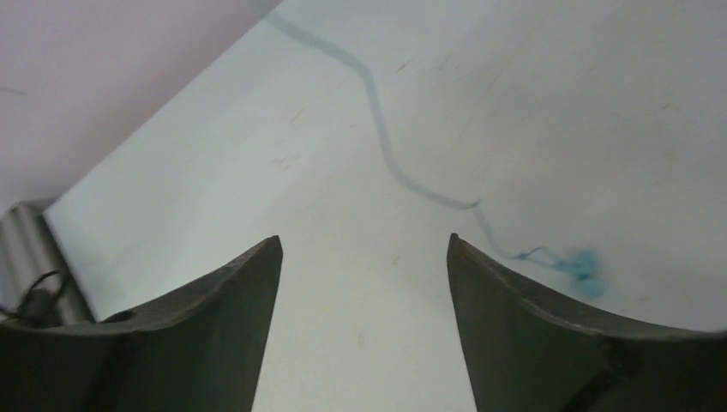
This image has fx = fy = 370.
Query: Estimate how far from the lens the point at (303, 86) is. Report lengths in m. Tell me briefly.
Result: 0.487 m or so.
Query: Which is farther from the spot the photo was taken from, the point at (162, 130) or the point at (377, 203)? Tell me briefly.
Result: Probably the point at (162, 130).
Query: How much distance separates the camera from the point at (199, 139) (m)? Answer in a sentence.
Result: It's roughly 0.497 m from the lens.
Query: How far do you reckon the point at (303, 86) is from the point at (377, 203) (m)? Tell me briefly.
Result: Looks like 0.226 m.
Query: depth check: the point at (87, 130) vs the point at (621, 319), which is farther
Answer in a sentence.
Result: My answer is the point at (87, 130).
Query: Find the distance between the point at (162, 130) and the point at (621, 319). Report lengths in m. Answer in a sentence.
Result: It comes to 0.595 m.
